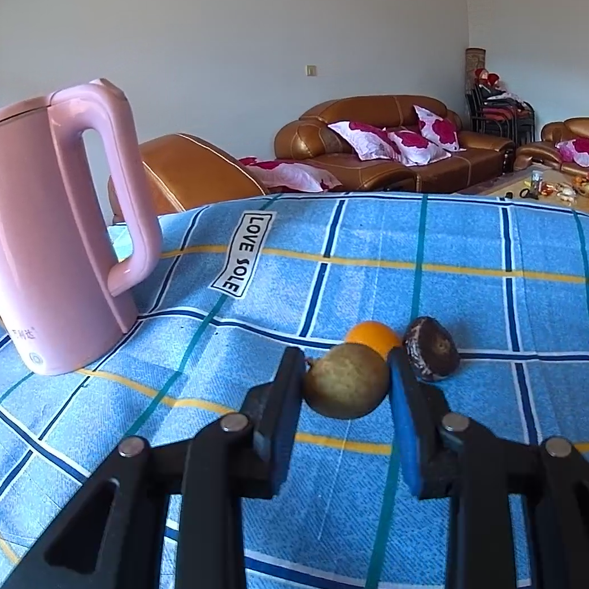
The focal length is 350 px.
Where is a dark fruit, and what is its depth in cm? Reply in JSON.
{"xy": [431, 347], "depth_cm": 20.1}
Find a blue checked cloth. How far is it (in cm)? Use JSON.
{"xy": [467, 279], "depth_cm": 26.9}
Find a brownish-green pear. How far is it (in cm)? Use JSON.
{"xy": [347, 381], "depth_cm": 9.9}
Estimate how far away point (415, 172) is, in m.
2.045
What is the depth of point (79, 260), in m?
0.208
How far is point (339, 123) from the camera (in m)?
2.201
